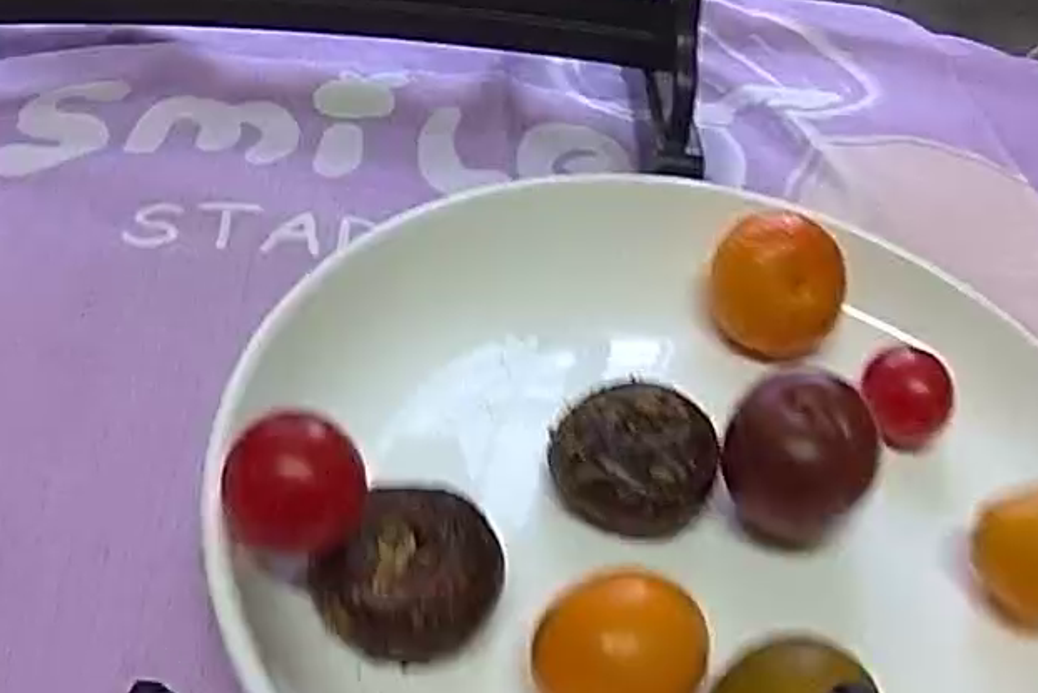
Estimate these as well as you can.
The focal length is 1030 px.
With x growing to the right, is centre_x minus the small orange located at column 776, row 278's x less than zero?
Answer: yes
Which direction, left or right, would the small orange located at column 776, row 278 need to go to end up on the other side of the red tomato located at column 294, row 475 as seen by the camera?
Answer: left
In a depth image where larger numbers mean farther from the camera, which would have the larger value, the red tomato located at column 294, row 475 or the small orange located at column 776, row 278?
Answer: the small orange
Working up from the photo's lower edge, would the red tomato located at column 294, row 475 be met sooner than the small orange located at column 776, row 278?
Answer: yes
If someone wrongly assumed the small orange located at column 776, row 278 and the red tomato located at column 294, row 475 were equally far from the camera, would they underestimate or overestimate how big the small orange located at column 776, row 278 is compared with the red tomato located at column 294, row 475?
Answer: underestimate
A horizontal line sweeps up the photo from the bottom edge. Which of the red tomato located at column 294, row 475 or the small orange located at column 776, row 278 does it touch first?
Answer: the red tomato
